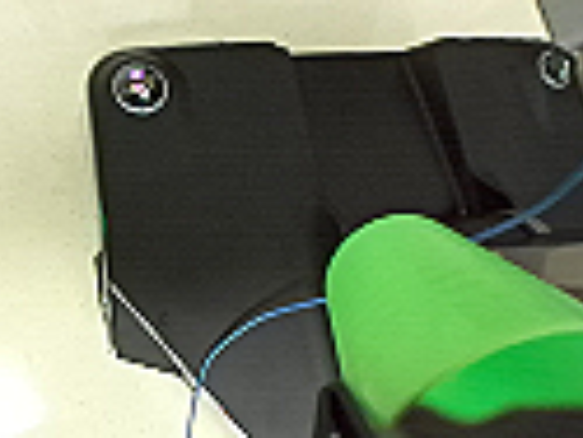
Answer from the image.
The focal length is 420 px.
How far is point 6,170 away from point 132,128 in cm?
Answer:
Roughly 30.0 cm in a straight line.
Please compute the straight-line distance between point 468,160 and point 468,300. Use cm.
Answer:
Around 39.4 cm, point to point.
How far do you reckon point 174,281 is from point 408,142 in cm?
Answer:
~33.6 cm
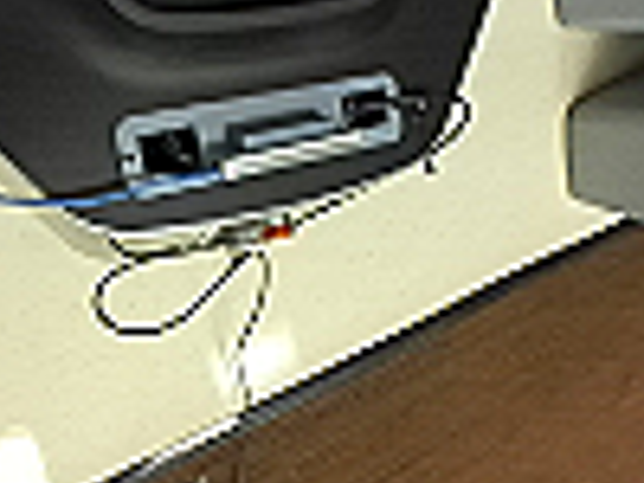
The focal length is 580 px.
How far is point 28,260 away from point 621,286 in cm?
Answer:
Roughly 116.5 cm in a straight line.
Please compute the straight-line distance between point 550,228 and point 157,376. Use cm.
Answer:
Around 76.4 cm, point to point.
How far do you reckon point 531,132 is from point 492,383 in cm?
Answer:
~49.1 cm
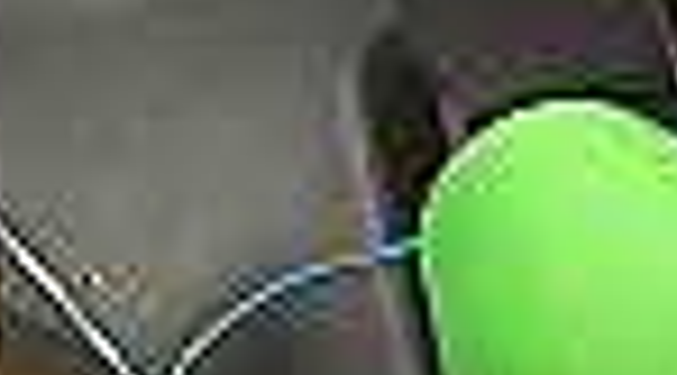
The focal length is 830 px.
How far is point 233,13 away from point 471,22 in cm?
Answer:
Roughly 15.5 cm in a straight line.
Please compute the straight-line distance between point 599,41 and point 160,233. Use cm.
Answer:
Around 29.9 cm, point to point.
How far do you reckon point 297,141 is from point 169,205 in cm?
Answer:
~7.1 cm
